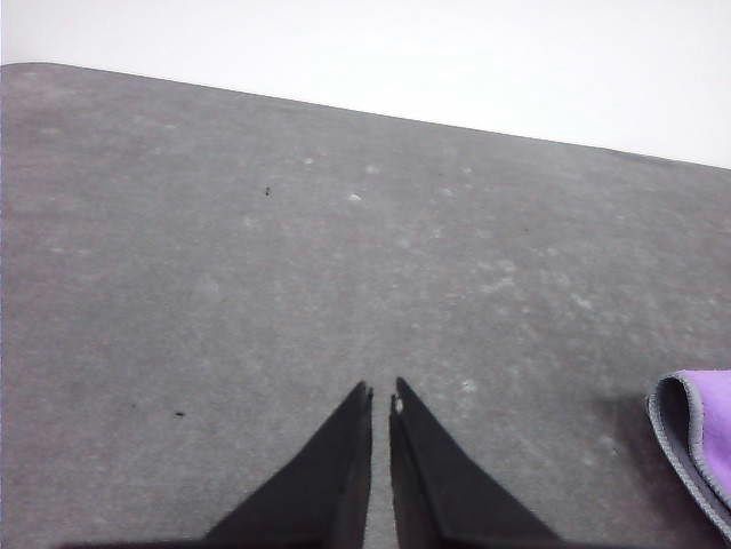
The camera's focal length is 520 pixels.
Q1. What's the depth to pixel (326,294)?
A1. 0.349m.

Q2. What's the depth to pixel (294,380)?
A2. 0.280m.

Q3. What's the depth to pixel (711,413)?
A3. 0.259m.

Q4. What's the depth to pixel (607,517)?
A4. 0.242m.

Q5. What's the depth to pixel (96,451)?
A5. 0.226m.

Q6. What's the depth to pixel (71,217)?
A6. 0.372m.

